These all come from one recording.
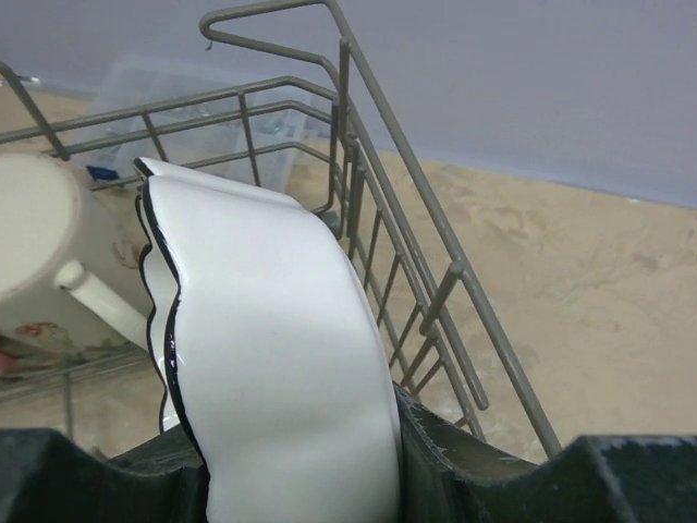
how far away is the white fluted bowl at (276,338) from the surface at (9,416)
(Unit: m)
0.343
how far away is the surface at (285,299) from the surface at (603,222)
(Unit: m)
0.452
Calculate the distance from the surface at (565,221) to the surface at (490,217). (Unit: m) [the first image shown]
0.072
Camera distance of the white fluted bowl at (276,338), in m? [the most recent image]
0.088
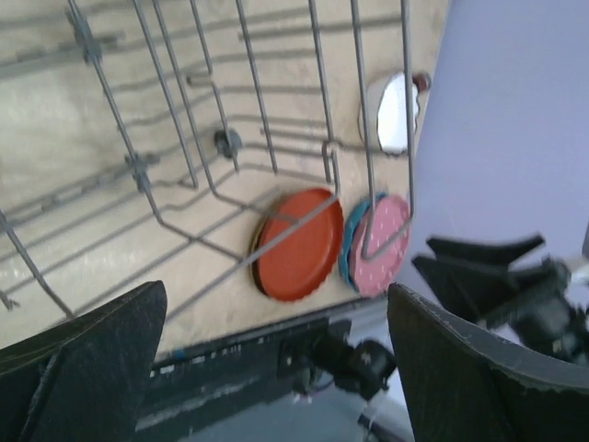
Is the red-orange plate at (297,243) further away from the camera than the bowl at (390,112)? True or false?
false
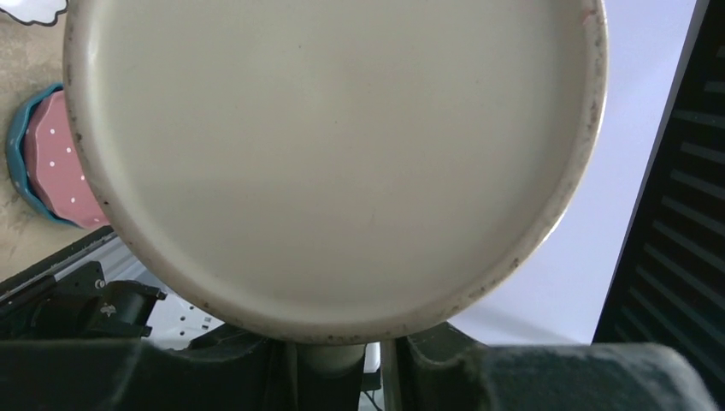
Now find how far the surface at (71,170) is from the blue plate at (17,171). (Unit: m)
0.061
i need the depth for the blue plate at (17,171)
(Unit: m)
0.418
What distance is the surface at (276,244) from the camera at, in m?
0.072
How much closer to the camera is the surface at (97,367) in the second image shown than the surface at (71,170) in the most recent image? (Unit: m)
0.383
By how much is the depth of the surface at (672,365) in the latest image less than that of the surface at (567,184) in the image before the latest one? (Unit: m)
0.674
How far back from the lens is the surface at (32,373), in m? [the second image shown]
0.070
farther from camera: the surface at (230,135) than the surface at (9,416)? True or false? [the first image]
true
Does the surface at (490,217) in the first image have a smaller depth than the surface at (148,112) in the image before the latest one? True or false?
false
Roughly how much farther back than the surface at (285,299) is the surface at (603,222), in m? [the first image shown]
0.370
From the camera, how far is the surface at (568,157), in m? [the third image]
0.067
